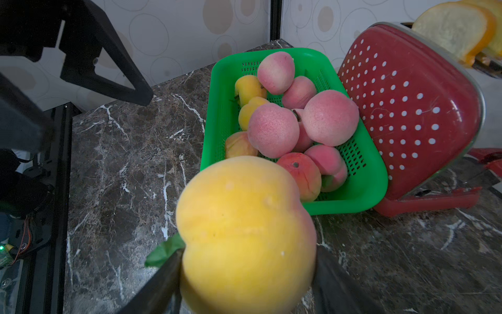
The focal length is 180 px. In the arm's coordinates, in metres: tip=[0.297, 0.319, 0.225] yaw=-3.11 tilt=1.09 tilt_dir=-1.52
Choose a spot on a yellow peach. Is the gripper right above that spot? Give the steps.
Yellow peach: at (244, 230)
Where the gripper would land: (251, 256)
Offset right in the picture ≈ -0.002 m
Offset up in the picture ≈ 0.005 m
Picture right, in the arm's axes = (cos(yaw), sin(yaw)) = (cos(-3.11), sin(-3.11)) = (-1.000, -0.032)
Picture up, in the arm's axes = (-sin(yaw), cos(yaw)) = (0.032, -1.000)
Move = offset right × picture right + offset up × picture up = -0.002 × (-1.000, -0.032) + 0.005 × (0.032, -1.000) = (0.002, -0.005) m
Goal = tip + move = (0.297, 0.319) + (0.002, -0.005) = (0.299, 0.314) m
Length of the move = √(0.002² + (-0.005)²) = 0.005 m
Lined up (within 0.02 m)? 0.005 < 0.02, so yes
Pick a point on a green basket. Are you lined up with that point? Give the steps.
Green basket: at (376, 176)
Where the gripper would land: (251, 256)
Offset right in the picture ≈ 0.169 m
Offset up in the picture ≈ 0.108 m
Picture right, in the arm's axes = (cos(yaw), sin(yaw)) = (cos(-3.11), sin(-3.11)) = (-1.000, -0.032)
Picture up, in the arm's axes = (-sin(yaw), cos(yaw)) = (0.032, -1.000)
Move = offset right × picture right + offset up × picture up = 0.169 × (-1.000, -0.032) + 0.108 × (0.032, -1.000) = (-0.166, -0.113) m
Goal = tip + move = (0.297, 0.319) + (-0.166, -0.113) = (0.131, 0.206) m
Length of the move = √((-0.166)² + (-0.113)²) = 0.201 m
Lined up (within 0.02 m)? 0.201 ≥ 0.02, so no
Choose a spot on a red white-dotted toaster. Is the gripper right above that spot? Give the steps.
Red white-dotted toaster: at (407, 108)
Where the gripper would land: (251, 256)
Offset right in the picture ≈ 0.195 m
Offset up in the picture ≈ 0.162 m
Picture right, in the arm's axes = (cos(yaw), sin(yaw)) = (cos(-3.11), sin(-3.11)) = (-1.000, -0.032)
Picture up, in the arm's axes = (-sin(yaw), cos(yaw)) = (0.032, -1.000)
Move = offset right × picture right + offset up × picture up = 0.195 × (-1.000, -0.032) + 0.162 × (0.032, -1.000) = (-0.190, -0.168) m
Goal = tip + move = (0.297, 0.319) + (-0.190, -0.168) = (0.107, 0.151) m
Length of the move = √((-0.190)² + (-0.168)²) = 0.254 m
Lined up (within 0.02 m)? 0.254 ≥ 0.02, so no
